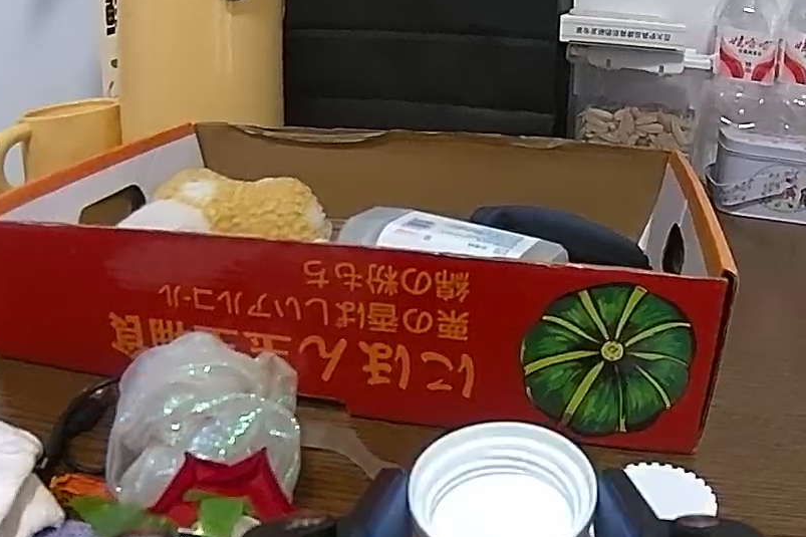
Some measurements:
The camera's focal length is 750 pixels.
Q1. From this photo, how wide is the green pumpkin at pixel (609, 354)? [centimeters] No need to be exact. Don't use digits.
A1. six centimetres

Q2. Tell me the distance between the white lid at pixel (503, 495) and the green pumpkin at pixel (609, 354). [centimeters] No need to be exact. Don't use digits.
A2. twelve centimetres

